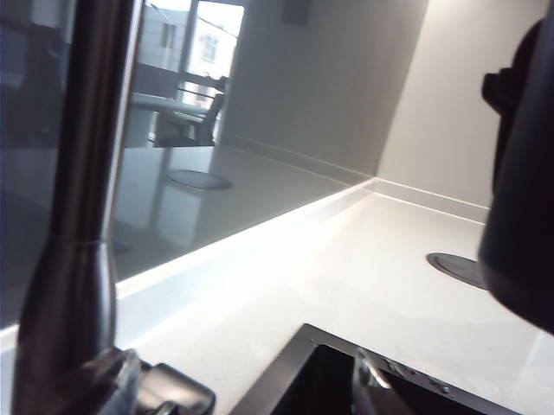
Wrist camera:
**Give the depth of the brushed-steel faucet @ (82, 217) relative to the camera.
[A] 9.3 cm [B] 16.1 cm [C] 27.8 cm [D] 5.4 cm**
B

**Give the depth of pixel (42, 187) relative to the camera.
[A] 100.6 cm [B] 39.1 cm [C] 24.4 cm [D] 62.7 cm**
C

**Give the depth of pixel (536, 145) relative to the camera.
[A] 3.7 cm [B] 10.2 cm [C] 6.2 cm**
B

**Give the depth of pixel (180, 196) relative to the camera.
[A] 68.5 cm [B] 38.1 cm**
B

